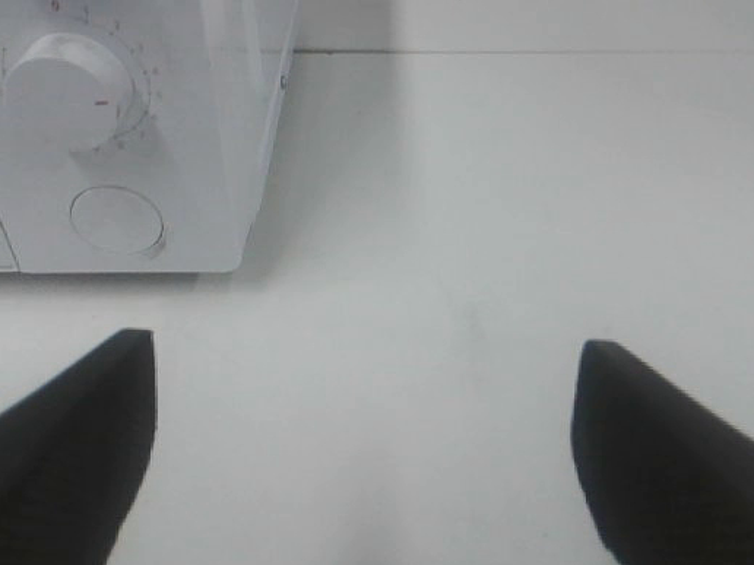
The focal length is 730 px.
What distance along the pointing axis separates the jaws from the microwave located at (101,18), in cm? No need to be exact.

14

lateral offset of the microwave located at (101,18) from the gripper fingers, in cm? No need to be exact. Positive means right.

-9

Using the camera on my hand, how far up or down is the microwave located at (101,18) from where I point, in cm? No need to be exact. Count up as positive.

+4

